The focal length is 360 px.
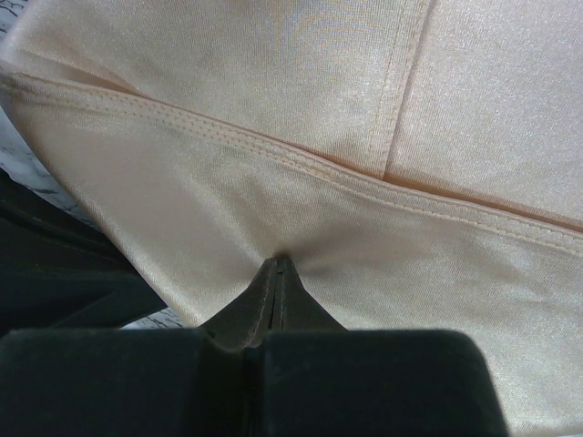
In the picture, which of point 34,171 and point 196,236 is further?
point 34,171

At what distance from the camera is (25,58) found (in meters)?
0.12

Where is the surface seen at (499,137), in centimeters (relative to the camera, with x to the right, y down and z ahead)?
(6.2, -2.5, 10.6)

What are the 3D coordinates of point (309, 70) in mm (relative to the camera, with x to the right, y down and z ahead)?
(5, -45, 108)

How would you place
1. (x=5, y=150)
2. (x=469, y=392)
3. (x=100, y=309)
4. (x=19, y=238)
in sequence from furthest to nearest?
(x=5, y=150)
(x=100, y=309)
(x=19, y=238)
(x=469, y=392)

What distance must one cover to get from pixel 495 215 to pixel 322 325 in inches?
2.88

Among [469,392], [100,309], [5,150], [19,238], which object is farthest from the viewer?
[5,150]

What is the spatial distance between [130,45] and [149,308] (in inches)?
4.22

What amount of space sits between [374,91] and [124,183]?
0.10 meters

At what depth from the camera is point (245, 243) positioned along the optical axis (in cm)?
14.2

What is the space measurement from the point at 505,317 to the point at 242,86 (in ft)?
0.41

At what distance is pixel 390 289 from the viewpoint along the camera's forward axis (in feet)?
0.45

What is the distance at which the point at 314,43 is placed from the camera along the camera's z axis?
104mm

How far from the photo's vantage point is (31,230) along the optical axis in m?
0.11

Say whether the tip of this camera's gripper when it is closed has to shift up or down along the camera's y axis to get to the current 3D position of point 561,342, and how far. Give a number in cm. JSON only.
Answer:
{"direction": "down", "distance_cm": 2.5}

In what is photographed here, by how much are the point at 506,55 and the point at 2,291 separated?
163mm

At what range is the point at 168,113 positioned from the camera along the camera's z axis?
0.405 feet

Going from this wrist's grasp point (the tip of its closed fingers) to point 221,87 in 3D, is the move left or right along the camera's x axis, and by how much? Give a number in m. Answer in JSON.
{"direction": "left", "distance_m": 0.018}

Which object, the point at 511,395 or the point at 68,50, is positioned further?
the point at 511,395

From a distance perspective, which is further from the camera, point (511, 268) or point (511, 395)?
point (511, 395)

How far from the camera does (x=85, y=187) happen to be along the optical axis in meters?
0.14

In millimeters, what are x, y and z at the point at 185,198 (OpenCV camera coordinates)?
(-42, -8, 138)

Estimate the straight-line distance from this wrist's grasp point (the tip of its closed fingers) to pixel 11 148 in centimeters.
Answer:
13.5

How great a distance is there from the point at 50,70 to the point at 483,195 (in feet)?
0.50

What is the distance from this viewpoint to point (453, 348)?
0.108 ft

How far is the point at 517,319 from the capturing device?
0.13m

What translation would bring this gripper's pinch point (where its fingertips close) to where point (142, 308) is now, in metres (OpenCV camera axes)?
(-0.061, 0.019, 0.008)
